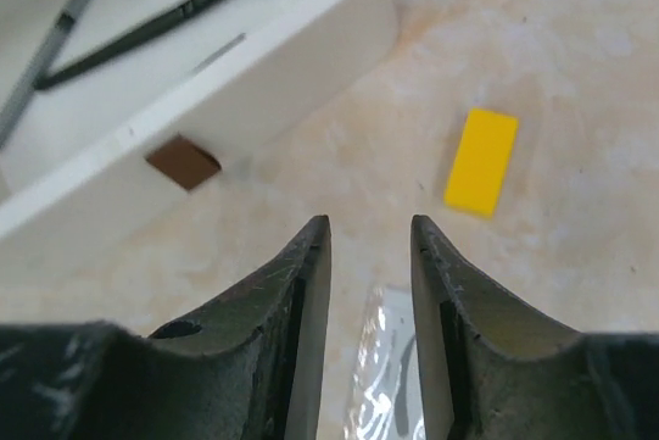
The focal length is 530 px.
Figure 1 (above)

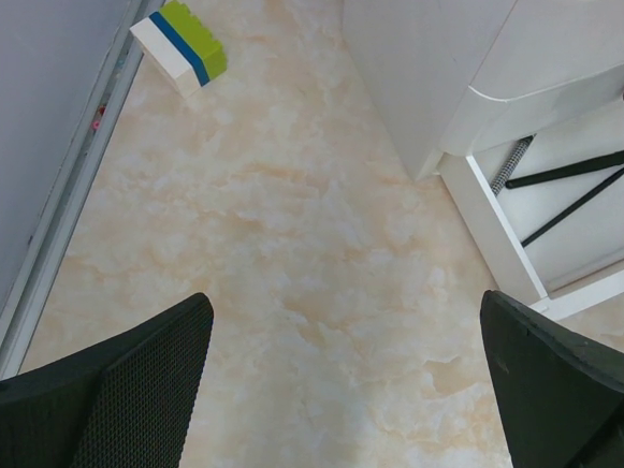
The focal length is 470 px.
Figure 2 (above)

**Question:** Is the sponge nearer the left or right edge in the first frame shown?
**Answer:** right

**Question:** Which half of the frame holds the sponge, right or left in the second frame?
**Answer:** left

